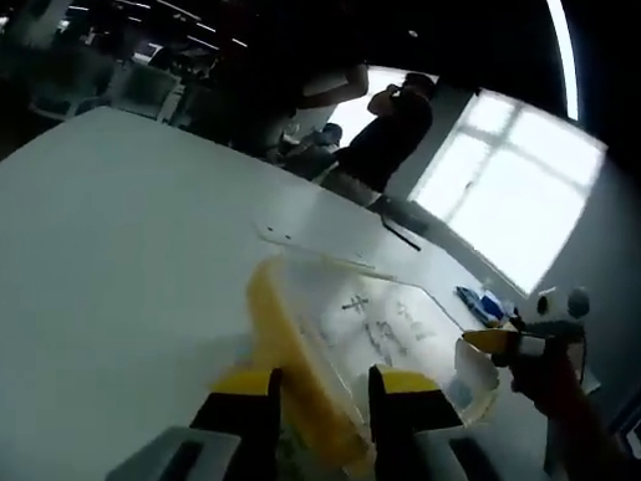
### how far past the spot at (x=117, y=325) is the spot at (x=498, y=321), depth-wise
About 63.6 centimeters

### how far past the spot at (x=205, y=174) is the spot at (x=447, y=132), depth-wise
About 232.5 centimeters

### how far past the spot at (x=542, y=183) is the spot at (x=459, y=139), depth-wise
About 85.7 centimeters

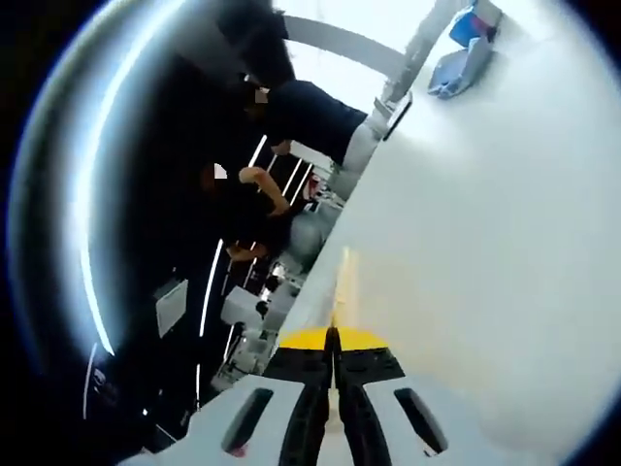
### how far past the spot at (x=311, y=366) is the spot at (x=388, y=218), depth-wise
About 27.8 centimeters

### how far past the spot at (x=389, y=146) is the spot at (x=338, y=175), depth-wise
About 52.9 centimeters

### how far past the spot at (x=297, y=235) is the spot at (x=281, y=292), depth-wise
About 153.7 centimeters

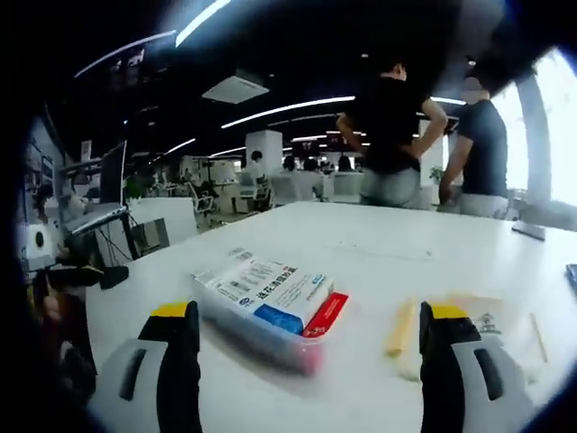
### how far past the spot at (x=221, y=356) is the spot at (x=401, y=305), depth-wise
About 8.5 centimeters

### how far past the spot at (x=266, y=262) is the spot at (x=462, y=192), depth-wise
About 59.4 centimeters

